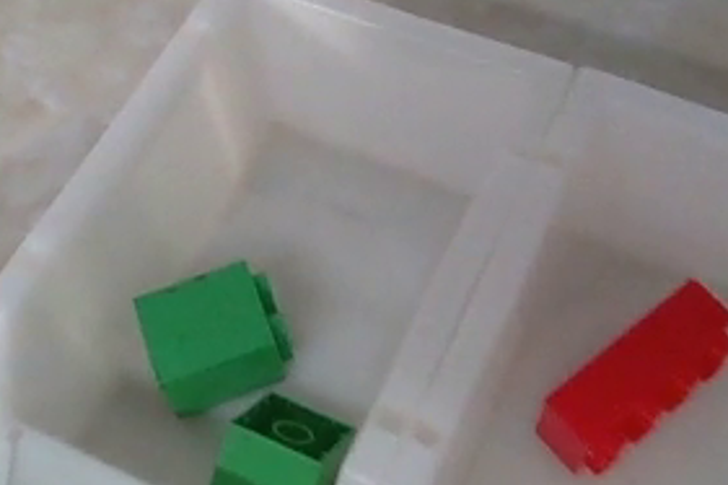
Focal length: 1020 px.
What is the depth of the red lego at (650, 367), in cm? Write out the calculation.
Real size ≈ 7.0 cm
Edge pixels: (553, 453), (725, 303)
Size in the image = √((725 − 553)² + (453 − 303)²) = 228 px
Depth = focal length × real size ÷ size in the image = 1020 × 7.0 ÷ 228 = 31.3 cm
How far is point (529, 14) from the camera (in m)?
0.42
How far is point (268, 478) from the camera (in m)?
0.30
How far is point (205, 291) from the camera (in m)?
0.33
